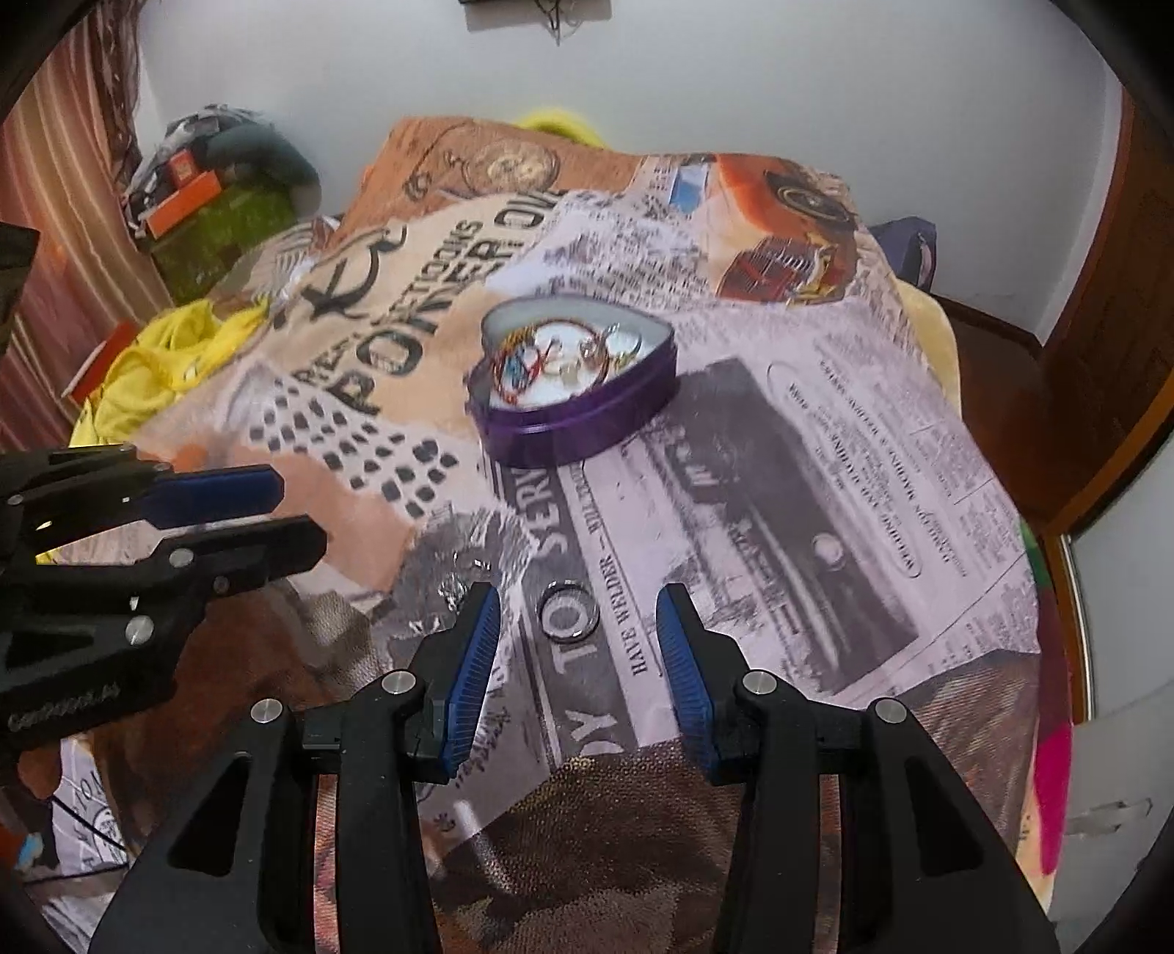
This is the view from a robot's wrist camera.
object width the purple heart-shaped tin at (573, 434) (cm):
10.0
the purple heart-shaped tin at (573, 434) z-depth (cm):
19.0
